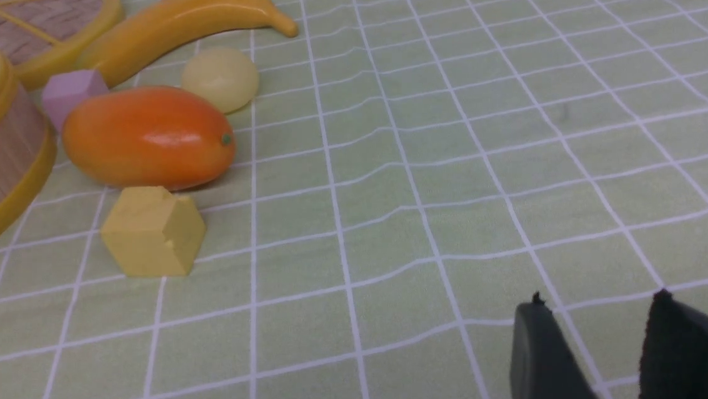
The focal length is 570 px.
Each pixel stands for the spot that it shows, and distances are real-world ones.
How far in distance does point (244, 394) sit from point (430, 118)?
8.57 inches

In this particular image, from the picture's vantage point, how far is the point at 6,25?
526 millimetres

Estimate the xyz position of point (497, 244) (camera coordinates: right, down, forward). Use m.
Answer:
(0.074, 0.023, 0.291)

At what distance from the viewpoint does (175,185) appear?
0.345m

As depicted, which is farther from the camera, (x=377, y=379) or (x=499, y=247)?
(x=499, y=247)

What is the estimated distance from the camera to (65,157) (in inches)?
16.43

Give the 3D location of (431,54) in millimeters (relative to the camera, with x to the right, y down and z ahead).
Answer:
(61, -113, 445)

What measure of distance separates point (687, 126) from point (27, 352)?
385 millimetres

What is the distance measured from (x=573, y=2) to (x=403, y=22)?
0.463 ft

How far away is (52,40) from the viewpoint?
514 millimetres

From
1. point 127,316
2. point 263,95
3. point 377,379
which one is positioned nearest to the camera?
point 377,379

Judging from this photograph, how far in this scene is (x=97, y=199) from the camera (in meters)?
0.374

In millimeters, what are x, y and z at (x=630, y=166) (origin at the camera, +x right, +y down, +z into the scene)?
(156, -19, 317)

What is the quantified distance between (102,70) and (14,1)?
17.6cm

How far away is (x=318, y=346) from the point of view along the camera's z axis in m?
0.264

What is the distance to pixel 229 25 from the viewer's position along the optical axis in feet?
1.705

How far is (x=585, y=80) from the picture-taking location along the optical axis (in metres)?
0.386

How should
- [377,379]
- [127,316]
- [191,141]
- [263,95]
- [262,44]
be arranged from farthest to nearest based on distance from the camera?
1. [262,44]
2. [263,95]
3. [191,141]
4. [127,316]
5. [377,379]

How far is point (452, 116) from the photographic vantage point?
0.381 metres

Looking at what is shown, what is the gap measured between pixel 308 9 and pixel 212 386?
15.14 inches

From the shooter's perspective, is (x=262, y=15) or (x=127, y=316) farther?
(x=262, y=15)

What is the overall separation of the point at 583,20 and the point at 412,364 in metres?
0.330

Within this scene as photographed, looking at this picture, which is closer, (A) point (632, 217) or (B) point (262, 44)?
(A) point (632, 217)
